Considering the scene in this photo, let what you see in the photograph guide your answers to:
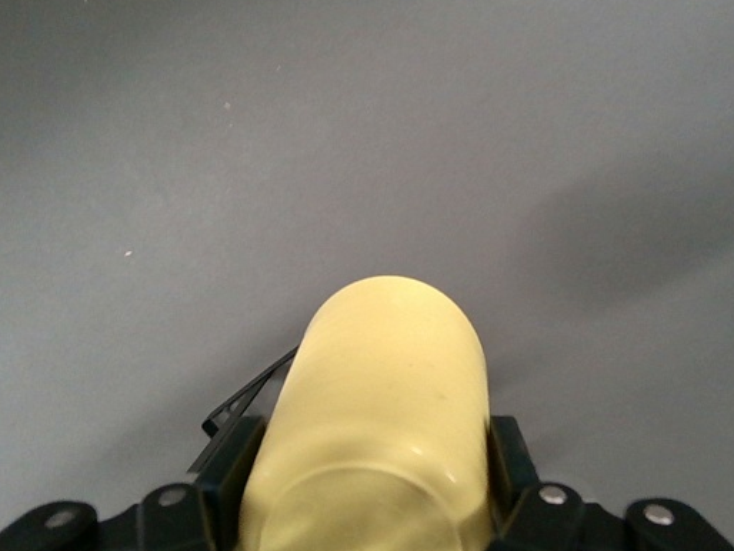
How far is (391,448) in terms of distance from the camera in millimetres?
120

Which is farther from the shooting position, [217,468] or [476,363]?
[476,363]

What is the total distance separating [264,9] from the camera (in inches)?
13.28

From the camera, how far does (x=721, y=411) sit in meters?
0.36

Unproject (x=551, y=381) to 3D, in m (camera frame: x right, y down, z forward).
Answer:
(0.127, 0.073, 0.374)

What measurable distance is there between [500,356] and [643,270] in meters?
0.11

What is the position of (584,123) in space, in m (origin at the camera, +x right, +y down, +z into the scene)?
(0.132, -0.093, 0.324)

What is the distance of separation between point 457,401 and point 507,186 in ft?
0.76

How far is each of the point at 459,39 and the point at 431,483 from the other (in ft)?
0.92

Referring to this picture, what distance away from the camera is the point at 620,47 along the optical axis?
0.31m

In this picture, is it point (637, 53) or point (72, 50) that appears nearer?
point (637, 53)

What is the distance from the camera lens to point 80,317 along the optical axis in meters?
0.42

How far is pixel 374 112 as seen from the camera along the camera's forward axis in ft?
1.13

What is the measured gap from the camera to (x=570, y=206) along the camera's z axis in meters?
0.34

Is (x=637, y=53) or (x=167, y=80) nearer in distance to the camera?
(x=637, y=53)

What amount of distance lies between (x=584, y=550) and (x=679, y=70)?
0.30 meters

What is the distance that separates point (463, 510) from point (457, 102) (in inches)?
10.53

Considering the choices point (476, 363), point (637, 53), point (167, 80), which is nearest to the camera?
point (476, 363)

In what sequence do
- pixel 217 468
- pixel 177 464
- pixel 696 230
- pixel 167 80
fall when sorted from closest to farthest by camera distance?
pixel 217 468
pixel 696 230
pixel 167 80
pixel 177 464

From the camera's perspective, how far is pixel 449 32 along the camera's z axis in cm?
32.3

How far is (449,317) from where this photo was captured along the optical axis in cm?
18.3

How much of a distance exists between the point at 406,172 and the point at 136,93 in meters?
0.18

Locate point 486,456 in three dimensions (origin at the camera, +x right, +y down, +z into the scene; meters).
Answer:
(0.030, 0.045, 0.138)
